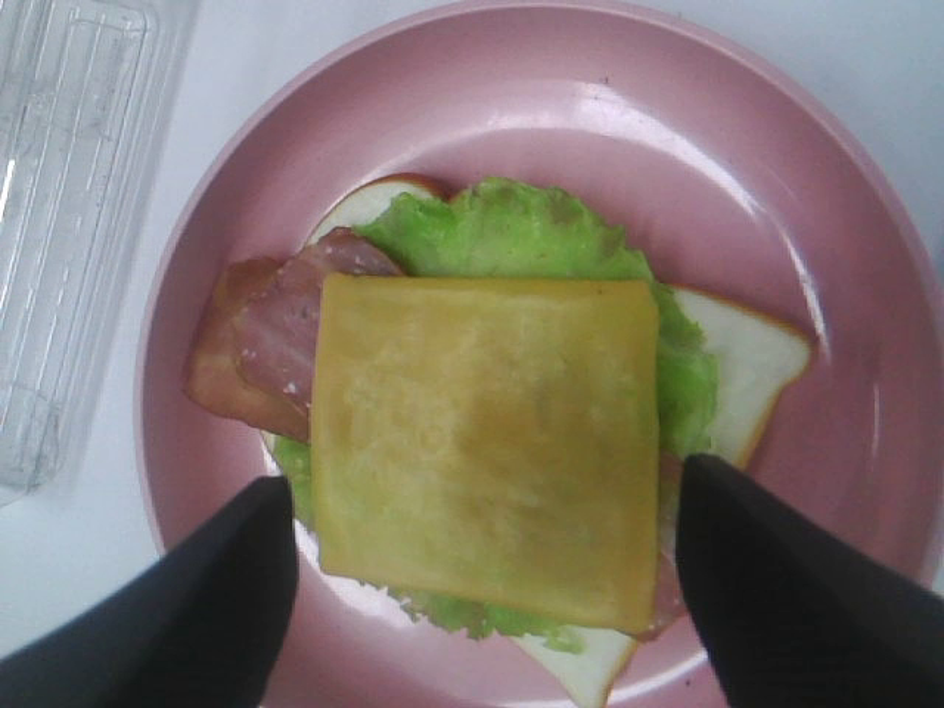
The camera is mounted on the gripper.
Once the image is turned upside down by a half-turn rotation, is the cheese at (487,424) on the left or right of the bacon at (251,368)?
Left
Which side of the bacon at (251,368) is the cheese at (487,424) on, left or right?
Right
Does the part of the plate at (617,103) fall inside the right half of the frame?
Yes
